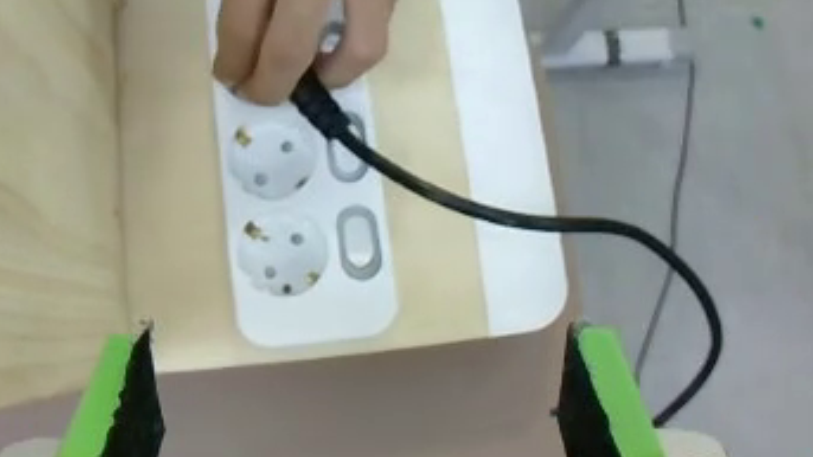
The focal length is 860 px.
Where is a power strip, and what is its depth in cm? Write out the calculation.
Position in the image: (306, 223)
Opposite edges: (226, 220), (383, 200)
Span in the image = sqrt((383 - 226)^2 + (220 - 200)^2) = 158 px
Physical span ≈ 6.7 cm
Depth = focal length * physical span / span in the image = 860 * 6.7 / 158 = 36.5 cm
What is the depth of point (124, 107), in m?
0.412
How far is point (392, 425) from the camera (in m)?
0.426
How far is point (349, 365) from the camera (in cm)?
43.3
